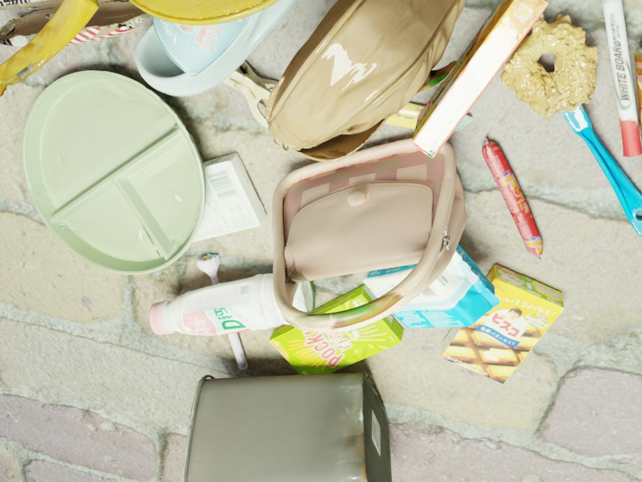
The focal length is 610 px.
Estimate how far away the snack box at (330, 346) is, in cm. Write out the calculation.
Edges: (292, 366), (392, 316)
Real size across the line of sight ≈ 14.3 cm
Size in the image = √((392 − 292)² + (366 − 316)²) = 112 px
Distance = focal length × real size ÷ size in the image = 610 × 14.3 ÷ 112 = 77.9 cm
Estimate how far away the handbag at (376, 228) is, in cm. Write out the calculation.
Edges: (272, 223), (466, 223)
Real size across the line of sight ≈ 18.1 cm
Size in the image = 466 − 272 = 194 px
Distance = focal length × real size ÷ size in the image = 610 × 18.1 ÷ 194 = 56.9 cm
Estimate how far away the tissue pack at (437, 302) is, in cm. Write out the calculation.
Edges: (371, 296), (476, 264)
Real size across the line of sight ≈ 12.0 cm
Size in the image = √((476 − 371)² + (296 − 264)²) = 110 px
Distance = focal length × real size ÷ size in the image = 610 × 12.0 ÷ 110 = 66.5 cm
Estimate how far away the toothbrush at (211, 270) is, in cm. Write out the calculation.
Edges: (208, 252), (238, 368)
Real size across the line of sight ≈ 15.7 cm
Size in the image = √((238 − 208)² + (368 − 252)²) = 120 px
Distance = focal length × real size ÷ size in the image = 610 × 15.7 ÷ 120 = 79.8 cm
